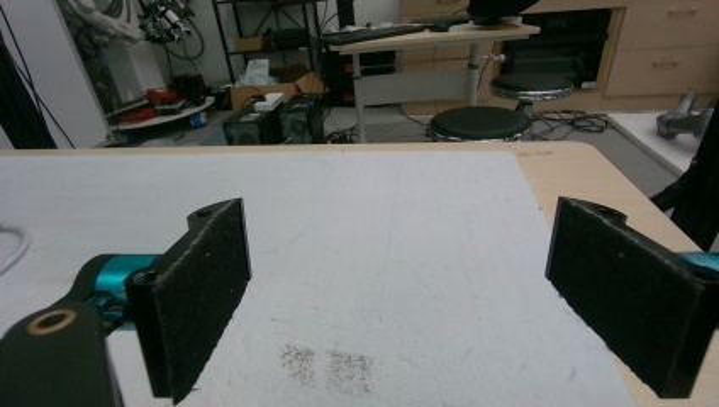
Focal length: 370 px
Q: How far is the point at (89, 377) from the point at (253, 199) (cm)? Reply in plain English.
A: The actual distance between the point at (89, 377) and the point at (253, 199) is close to 32.5 cm.
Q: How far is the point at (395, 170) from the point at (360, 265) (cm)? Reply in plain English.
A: The actual distance between the point at (395, 170) and the point at (360, 265) is close to 15.8 cm.
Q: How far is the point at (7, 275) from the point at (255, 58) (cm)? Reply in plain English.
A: The actual distance between the point at (7, 275) and the point at (255, 58) is close to 324.1 cm.
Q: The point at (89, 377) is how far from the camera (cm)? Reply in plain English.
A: The point at (89, 377) has a depth from the camera of 4.6 cm.
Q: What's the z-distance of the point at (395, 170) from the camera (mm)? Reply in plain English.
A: The range from the camera to the point at (395, 170) is 397 mm.
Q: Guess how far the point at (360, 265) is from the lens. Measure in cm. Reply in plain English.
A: The point at (360, 265) appears at a camera distance of 26.6 cm.
